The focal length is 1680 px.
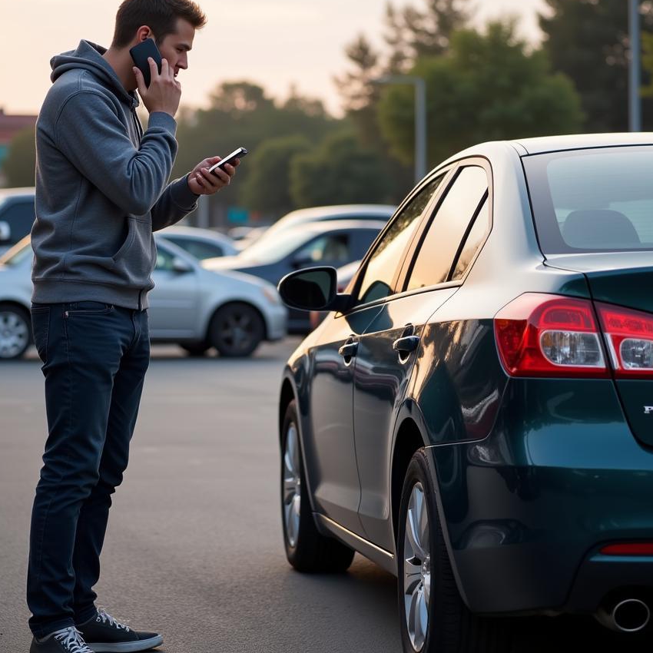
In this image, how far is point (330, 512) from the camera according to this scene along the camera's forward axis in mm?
6133

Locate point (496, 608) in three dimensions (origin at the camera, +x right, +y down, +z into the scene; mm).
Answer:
(430, 713, 4253)

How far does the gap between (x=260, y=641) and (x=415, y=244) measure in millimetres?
1401

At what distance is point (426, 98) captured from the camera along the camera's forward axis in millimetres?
71474

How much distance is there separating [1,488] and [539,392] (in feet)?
18.7

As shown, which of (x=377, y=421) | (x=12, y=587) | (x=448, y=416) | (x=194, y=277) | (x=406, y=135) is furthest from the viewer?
(x=406, y=135)

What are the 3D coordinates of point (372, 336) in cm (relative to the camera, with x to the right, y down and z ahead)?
(15, 3, 555)

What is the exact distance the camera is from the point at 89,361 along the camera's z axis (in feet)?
16.3

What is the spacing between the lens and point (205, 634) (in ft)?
18.4

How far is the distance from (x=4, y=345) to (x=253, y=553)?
13.0 m

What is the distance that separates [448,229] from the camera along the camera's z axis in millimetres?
5222

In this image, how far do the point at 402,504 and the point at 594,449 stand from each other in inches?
39.8

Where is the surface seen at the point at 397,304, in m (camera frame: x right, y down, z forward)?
(0.23, -0.07, 5.42)

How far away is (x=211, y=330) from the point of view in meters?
20.4

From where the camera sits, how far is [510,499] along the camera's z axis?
13.6ft

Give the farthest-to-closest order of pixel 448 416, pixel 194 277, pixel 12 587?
pixel 194 277, pixel 12 587, pixel 448 416

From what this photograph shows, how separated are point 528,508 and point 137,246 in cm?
159

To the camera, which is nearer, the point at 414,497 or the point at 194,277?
the point at 414,497

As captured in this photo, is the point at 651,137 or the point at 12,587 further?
the point at 12,587

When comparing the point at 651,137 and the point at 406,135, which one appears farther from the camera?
the point at 406,135

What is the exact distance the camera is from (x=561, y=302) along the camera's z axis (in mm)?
4169

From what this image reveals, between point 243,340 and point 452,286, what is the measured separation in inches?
620

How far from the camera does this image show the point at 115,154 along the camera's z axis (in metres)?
4.85
